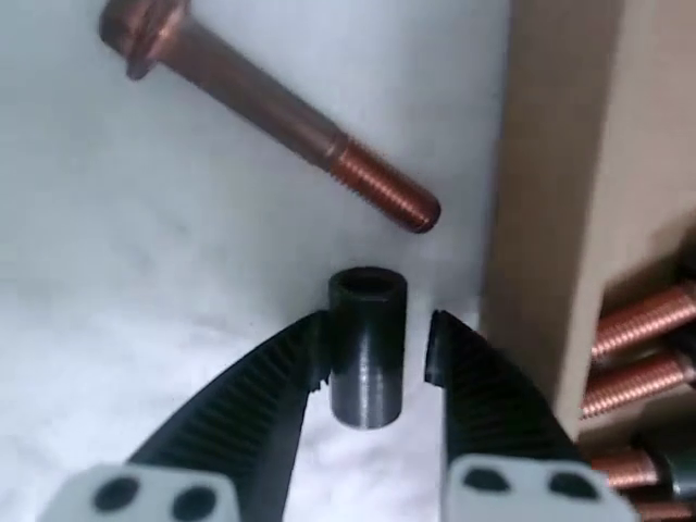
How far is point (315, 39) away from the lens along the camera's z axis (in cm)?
10.6

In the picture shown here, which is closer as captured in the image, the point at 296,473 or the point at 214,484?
the point at 214,484

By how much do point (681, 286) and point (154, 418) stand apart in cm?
14.2

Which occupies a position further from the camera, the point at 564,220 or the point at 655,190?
the point at 655,190

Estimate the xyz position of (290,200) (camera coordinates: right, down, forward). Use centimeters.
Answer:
(-1.6, -1.4, 11.7)

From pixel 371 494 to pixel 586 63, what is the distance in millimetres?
127

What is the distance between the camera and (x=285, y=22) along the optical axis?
0.343 ft

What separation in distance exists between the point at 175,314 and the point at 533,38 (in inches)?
4.05

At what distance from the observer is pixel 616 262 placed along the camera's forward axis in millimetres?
135

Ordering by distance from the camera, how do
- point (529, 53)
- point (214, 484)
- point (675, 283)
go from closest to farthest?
point (214, 484) < point (529, 53) < point (675, 283)

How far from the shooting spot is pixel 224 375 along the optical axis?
3.96 inches

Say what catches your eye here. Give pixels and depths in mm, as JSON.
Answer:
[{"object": "sleeve", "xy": [369, 364], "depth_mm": 117}]

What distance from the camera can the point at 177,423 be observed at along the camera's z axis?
0.293ft

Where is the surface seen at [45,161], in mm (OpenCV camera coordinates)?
(-68, -22, 106)

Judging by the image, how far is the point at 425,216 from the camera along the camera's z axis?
11.6 centimetres

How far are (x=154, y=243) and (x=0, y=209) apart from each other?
0.032 m

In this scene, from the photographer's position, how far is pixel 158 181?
0.112m

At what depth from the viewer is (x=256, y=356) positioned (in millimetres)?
106
